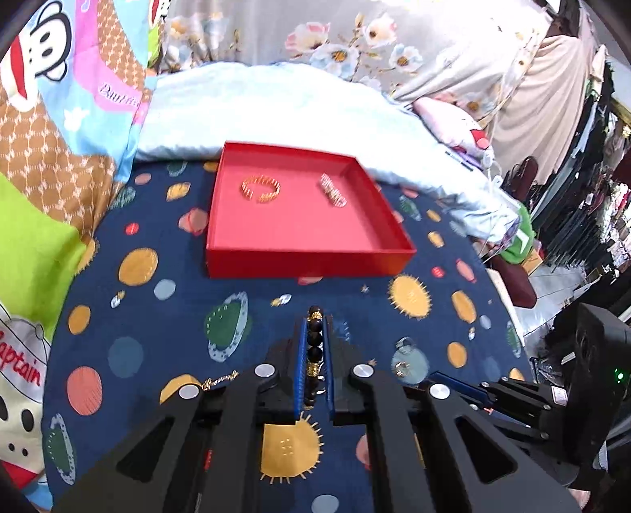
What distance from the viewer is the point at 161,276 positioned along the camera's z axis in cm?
23.2

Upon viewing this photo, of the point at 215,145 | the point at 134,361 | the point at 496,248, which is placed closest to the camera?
the point at 134,361

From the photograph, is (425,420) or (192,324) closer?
(425,420)

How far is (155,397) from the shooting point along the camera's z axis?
0.155 metres

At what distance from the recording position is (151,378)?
0.164m

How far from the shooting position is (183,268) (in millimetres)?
247

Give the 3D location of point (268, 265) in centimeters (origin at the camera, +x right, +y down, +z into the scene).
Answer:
(-4.8, 0.9, 25.2)

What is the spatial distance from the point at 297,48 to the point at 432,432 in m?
1.246

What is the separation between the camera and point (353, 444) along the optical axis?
176mm

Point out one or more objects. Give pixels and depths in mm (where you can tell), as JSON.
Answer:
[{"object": "gold chain", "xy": [221, 379]}, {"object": "red tray", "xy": [310, 260], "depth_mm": 260}, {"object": "silver bangle", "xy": [333, 190]}, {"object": "dark bead bracelet", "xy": [315, 339]}, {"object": "gold bangle", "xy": [260, 189]}]

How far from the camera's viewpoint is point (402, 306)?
0.973ft

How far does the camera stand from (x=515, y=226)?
74.1 cm

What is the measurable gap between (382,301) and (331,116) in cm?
56.9

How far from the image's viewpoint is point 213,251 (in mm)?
218

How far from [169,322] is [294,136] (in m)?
0.413

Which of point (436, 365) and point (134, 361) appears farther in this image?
point (436, 365)

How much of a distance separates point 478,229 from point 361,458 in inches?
26.62

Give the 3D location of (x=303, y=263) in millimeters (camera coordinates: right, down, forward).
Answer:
(-13, 8, 261)
